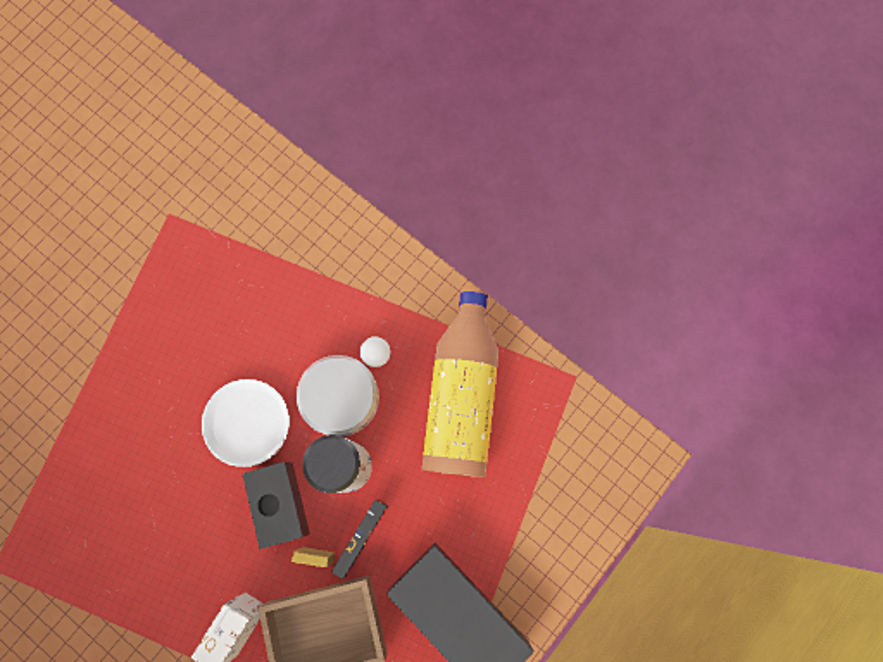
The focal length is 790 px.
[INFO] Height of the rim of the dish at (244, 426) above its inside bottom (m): 0.015
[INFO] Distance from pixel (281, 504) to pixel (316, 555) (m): 0.063
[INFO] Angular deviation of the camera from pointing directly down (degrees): 11
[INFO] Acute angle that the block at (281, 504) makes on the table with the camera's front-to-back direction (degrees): 16
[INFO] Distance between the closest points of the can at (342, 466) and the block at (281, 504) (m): 0.029
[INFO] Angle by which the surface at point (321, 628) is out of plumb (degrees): 90
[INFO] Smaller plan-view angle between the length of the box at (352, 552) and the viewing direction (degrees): 31
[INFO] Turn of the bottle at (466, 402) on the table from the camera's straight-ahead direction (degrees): 7
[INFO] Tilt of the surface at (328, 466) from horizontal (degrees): 0
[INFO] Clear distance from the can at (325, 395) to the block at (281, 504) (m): 0.043
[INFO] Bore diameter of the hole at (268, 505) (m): 0.022
